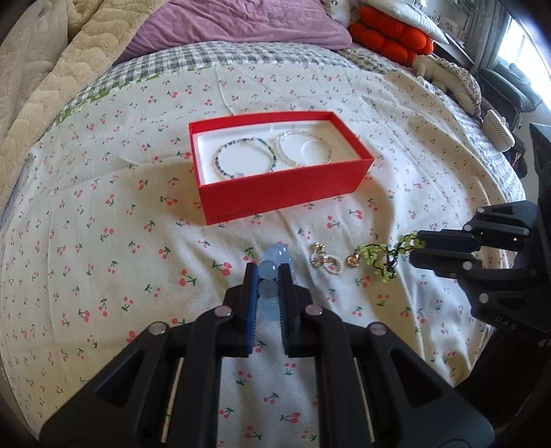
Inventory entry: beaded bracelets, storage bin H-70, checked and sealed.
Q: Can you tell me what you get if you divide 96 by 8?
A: It's 12.
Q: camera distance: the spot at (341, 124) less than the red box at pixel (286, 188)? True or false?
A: False
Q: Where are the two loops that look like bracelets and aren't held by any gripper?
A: They are inside the open box with the white interior.
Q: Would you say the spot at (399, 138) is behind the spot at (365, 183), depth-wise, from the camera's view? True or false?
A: True
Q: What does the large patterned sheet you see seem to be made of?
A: It seems to be made of fabric.
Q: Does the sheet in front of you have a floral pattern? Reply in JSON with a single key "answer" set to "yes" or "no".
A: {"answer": "yes"}
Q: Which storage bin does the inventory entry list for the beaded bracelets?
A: The entry lists storage bin H-70.
